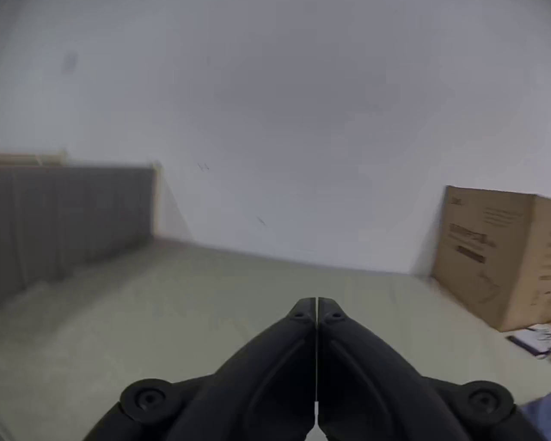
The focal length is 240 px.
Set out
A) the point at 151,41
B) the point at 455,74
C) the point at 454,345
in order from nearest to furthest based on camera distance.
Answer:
1. the point at 454,345
2. the point at 455,74
3. the point at 151,41

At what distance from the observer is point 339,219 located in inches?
45.34

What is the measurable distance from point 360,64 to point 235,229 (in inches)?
41.61

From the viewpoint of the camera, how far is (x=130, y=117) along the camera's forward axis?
3.950ft

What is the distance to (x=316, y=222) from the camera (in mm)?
1167

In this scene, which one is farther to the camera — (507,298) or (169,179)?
(169,179)

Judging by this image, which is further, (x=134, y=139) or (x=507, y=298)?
(x=134, y=139)

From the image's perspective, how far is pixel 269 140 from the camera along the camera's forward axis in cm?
113.1

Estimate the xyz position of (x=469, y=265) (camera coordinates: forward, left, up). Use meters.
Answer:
(0.796, -0.799, -0.215)

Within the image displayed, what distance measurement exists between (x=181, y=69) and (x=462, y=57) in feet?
5.327

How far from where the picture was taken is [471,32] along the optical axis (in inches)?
33.05

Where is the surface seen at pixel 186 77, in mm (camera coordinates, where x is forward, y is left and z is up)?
(1126, 513, 747)

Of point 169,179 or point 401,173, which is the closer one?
point 401,173

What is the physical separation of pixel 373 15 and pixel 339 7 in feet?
0.645

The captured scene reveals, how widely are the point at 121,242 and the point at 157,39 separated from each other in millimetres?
1163

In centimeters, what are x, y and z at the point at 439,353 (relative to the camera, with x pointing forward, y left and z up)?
(50.2, -42.2, -38.0)

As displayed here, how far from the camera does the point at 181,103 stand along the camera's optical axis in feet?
3.785

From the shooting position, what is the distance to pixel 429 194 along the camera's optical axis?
107.2 cm

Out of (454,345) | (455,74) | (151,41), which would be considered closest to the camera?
(454,345)

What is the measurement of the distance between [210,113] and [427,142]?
112.4 cm

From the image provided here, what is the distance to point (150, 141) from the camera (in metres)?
1.209

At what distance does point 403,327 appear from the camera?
2.127ft

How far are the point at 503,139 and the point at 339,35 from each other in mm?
1146
